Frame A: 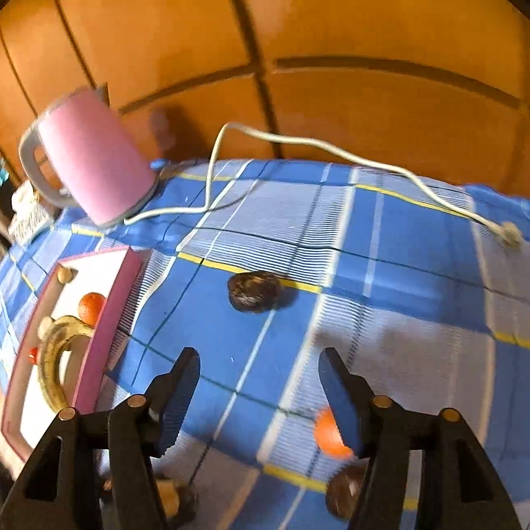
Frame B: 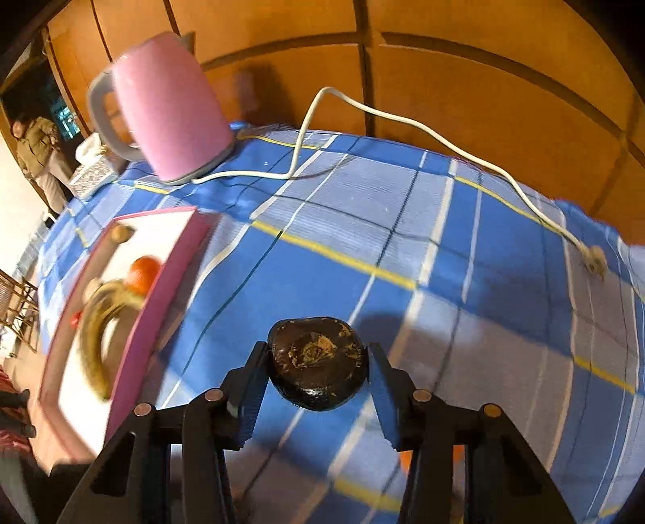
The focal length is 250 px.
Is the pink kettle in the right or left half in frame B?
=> Left.
